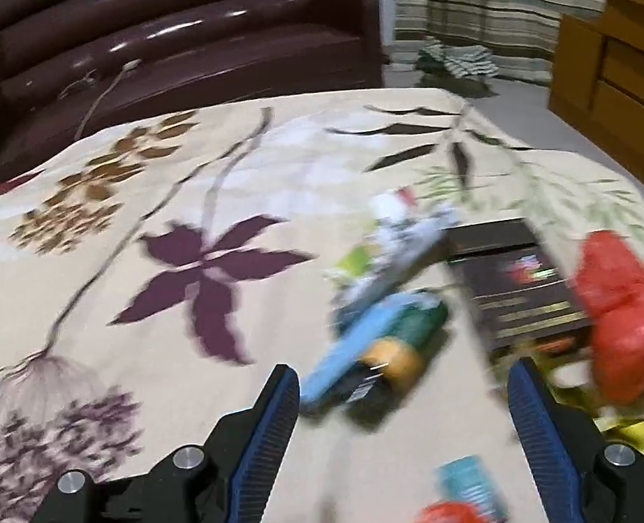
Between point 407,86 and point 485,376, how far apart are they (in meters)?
2.105

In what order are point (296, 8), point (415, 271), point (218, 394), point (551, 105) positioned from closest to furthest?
point (218, 394) < point (415, 271) < point (551, 105) < point (296, 8)

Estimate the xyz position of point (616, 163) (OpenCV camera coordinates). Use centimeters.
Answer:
(112.2, -39.2, 134.6)

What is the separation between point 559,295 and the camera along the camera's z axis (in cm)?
19.1

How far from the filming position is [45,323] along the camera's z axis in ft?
0.815

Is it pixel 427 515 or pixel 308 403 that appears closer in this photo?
pixel 427 515

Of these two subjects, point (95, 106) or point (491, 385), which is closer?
point (491, 385)

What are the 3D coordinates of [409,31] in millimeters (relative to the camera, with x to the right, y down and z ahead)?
(434, -1269, 2086)

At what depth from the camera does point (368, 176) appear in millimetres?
326

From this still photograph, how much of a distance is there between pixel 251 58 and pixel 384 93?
1314 mm

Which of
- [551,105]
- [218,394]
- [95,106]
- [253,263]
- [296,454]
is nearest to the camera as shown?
[296,454]

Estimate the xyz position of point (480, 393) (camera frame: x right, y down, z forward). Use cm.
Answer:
(7.2, 6.2, 18.3)

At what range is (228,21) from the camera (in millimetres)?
1803

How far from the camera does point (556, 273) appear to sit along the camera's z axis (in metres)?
0.202

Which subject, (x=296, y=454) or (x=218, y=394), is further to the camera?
(x=218, y=394)

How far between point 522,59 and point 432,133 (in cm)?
199.4

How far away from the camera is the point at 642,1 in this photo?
89.3 cm

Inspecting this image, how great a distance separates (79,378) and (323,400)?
5.68 inches

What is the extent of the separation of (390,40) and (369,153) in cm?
221.9

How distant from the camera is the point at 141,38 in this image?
5.564ft

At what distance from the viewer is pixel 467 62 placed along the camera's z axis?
1780 millimetres

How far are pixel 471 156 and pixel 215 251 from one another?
0.224 metres

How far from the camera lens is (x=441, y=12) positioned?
72.19 inches
